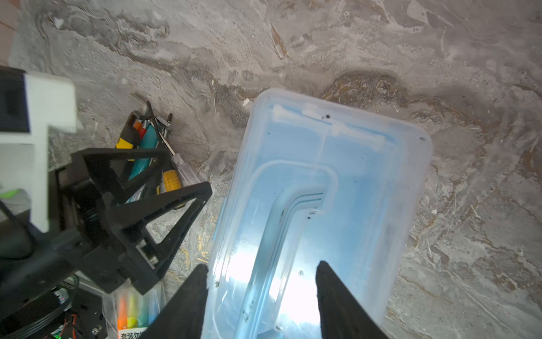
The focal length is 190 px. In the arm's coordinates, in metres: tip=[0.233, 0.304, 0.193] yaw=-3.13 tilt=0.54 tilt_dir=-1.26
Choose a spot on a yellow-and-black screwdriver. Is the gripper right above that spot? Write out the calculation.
Yellow-and-black screwdriver: at (127, 139)
Where the gripper would land: (277, 209)
Offset right in the image ≈ -0.223 m
Offset up in the image ≈ 0.099 m
Image right, in the arm's axes = (cos(yaw), sin(yaw)) = (cos(-3.13), sin(-3.13)) = (-1.000, -0.012)
Image up, in the arm's axes = (-sin(yaw), cos(yaw)) = (0.012, -1.000)
Move = offset right × image right + offset up × image up = -0.223 × (-1.000, -0.012) + 0.099 × (0.012, -1.000) = (0.224, -0.096) m
Goal = tip + move = (0.233, 0.304) + (0.224, -0.096) = (0.457, 0.208) m
Distance to move = √(0.224² + (-0.096)²) = 0.244 m
Lined up (within 0.02 m)? 0.244 ≥ 0.02, so no
